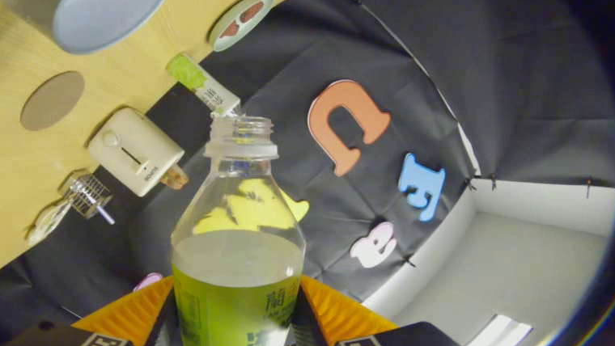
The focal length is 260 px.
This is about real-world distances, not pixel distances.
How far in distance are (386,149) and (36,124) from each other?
1031mm

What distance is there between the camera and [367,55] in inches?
32.63

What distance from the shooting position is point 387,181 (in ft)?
3.378

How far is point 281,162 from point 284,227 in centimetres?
72.7

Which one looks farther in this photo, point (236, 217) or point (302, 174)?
point (302, 174)

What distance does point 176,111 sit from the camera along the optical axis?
64.6 centimetres

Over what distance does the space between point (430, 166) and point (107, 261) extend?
54.81 inches

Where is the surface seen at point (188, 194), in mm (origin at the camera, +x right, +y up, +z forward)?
(-355, -76, 724)

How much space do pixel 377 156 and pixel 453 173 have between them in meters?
0.571

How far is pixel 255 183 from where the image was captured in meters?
0.099

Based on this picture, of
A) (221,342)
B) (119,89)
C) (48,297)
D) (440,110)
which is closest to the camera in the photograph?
(221,342)

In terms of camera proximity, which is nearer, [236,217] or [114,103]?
[236,217]

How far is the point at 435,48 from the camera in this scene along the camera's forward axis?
797 millimetres

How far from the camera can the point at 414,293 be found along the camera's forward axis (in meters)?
1.435

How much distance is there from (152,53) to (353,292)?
1.358 metres

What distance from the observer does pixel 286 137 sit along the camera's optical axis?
2.634 ft

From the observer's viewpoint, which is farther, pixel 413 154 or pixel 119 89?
pixel 413 154

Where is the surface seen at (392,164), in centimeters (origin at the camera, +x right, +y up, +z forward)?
(34.5, 3.8, 101.5)

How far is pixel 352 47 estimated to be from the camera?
798 mm

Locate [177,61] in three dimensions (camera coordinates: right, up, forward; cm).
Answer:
(-24.4, 26.0, 42.9)

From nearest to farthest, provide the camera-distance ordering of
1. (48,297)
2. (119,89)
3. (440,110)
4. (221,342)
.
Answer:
(221,342) < (119,89) < (48,297) < (440,110)

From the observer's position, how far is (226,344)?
85 mm

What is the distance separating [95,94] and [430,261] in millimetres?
1736
